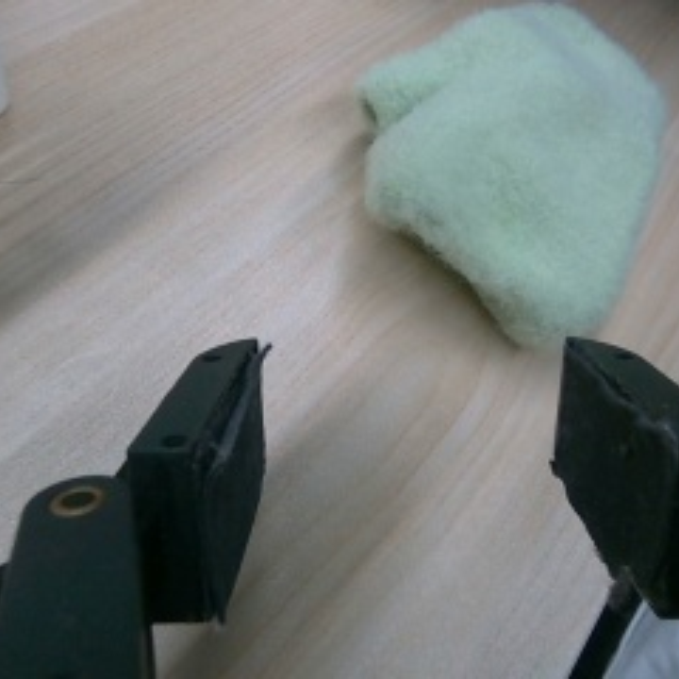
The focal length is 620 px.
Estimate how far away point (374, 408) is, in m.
0.137
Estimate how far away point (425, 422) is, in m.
0.139
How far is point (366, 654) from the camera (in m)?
0.115
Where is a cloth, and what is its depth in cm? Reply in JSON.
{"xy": [516, 111], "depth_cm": 14.6}
